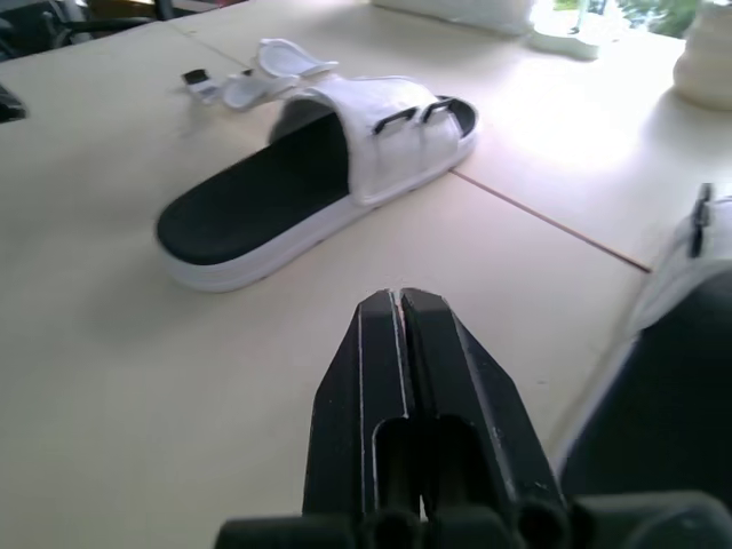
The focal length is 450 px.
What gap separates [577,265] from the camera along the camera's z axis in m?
0.259

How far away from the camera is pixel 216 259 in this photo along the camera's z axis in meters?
0.240

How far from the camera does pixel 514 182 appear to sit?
0.319 metres

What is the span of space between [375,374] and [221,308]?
0.195 meters

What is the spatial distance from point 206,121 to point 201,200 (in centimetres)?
14.5

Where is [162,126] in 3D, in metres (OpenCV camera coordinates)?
(-0.177, -0.133, 0.380)

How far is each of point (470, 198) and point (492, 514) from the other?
0.267 m

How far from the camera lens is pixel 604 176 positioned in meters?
0.325

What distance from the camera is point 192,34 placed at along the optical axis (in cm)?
57.4

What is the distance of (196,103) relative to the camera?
409 mm

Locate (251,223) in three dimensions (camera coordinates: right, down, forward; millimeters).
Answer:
(-68, -33, 258)

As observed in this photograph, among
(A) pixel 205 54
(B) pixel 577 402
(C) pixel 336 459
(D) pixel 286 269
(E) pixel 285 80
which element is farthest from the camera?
(A) pixel 205 54

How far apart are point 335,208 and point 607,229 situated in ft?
0.573

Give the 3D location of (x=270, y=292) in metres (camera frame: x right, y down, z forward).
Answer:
(-0.055, 0.007, 0.251)

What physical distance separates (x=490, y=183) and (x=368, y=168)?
9.7 centimetres

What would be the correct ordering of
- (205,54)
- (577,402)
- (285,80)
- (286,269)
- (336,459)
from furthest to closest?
(205,54), (285,80), (286,269), (577,402), (336,459)

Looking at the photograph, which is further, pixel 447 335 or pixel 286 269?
pixel 286 269

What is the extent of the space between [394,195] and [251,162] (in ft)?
0.322

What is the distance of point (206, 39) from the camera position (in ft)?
1.843

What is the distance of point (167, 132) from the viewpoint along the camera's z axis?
37.4 centimetres

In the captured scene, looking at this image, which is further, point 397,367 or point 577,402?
point 577,402

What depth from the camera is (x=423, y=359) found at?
0.068 metres
